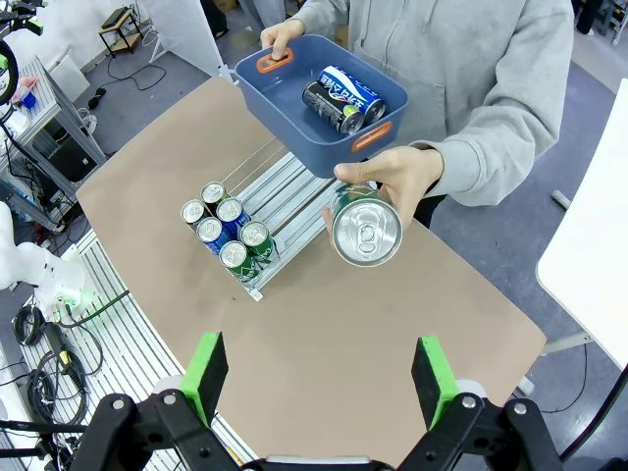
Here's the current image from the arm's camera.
| range the surface at (x=323, y=71) to the surface at (x=472, y=278) | 52.2 cm |
| range the surface at (x=474, y=35) to the surface at (x=517, y=236) | 147.4 cm |
| range the surface at (x=148, y=108) to the surface at (x=287, y=385) | 231.1 cm |
| camera range to the surface at (x=323, y=242) | 77.2 cm |
